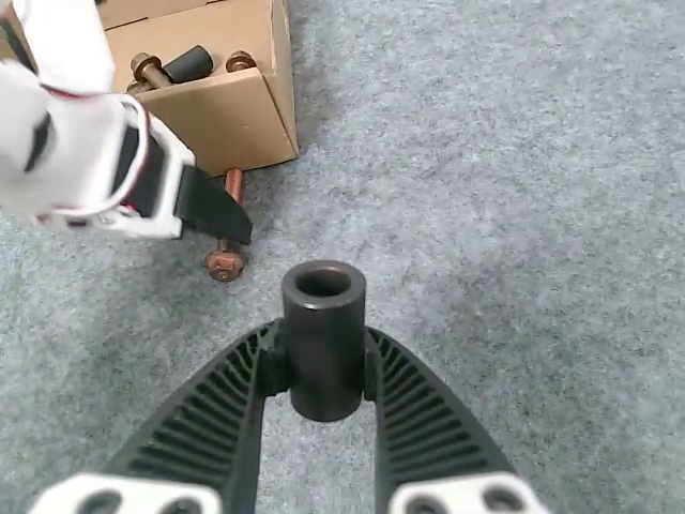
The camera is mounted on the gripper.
- How long is the black sleeve (centimeters)?
= 4.3
- To pick up the black sleeve, how wide is it across (centimeters)?
= 2.0
- The bolt or the black sleeve: which one is farther away from the camera?
= bolt
